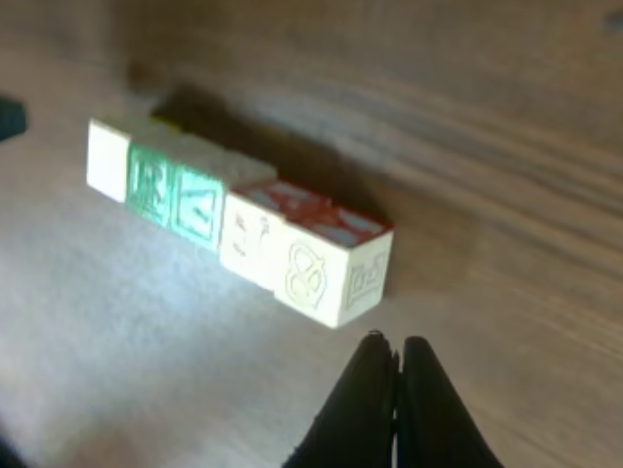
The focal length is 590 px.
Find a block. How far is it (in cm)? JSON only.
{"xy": [331, 248], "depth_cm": 19.8}
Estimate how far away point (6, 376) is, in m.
0.42
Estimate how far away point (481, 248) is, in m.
0.20
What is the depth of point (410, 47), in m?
0.21
